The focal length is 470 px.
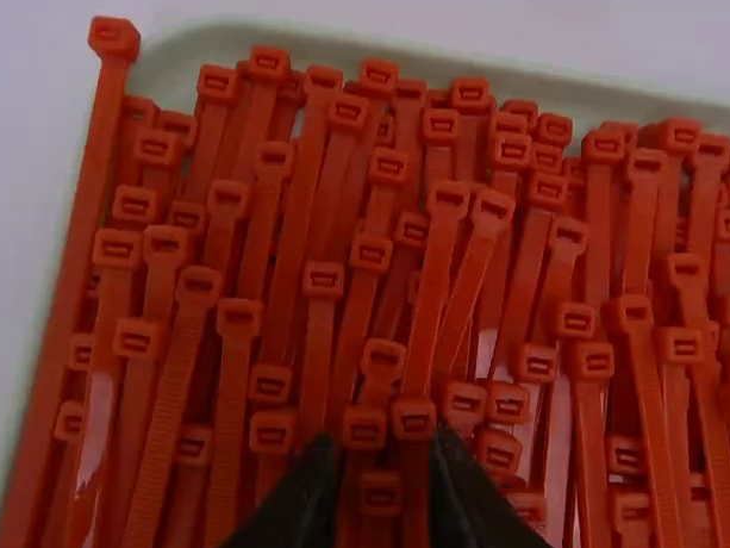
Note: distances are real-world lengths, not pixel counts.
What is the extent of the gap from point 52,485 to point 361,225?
0.281 feet

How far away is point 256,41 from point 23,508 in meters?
0.116

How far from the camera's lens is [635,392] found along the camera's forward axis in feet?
0.333

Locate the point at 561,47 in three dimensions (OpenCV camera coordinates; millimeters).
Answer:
(56, -65, 132)

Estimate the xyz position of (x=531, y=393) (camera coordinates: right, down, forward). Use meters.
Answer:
(0.037, 0.027, 0.101)

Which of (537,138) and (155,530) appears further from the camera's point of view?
(537,138)

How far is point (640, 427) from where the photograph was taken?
10.1cm

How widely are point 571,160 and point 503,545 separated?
93mm

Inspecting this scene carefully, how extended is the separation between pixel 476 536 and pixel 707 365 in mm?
74

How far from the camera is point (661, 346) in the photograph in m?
0.099

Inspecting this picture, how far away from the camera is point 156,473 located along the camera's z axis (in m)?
0.094

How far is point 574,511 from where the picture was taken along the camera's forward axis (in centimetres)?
9.8

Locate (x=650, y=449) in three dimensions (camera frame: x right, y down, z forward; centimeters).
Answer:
(6.2, 3.8, 9.7)

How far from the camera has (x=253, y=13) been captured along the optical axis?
0.120 m

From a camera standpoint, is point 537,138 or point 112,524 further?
point 537,138

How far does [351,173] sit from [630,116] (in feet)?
0.248

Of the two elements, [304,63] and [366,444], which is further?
[304,63]

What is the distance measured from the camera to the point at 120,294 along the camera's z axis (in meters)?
0.101

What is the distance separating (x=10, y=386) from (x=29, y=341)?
0.41 inches

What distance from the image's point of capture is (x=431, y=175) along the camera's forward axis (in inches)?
4.46

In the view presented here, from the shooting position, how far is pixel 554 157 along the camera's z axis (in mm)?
116
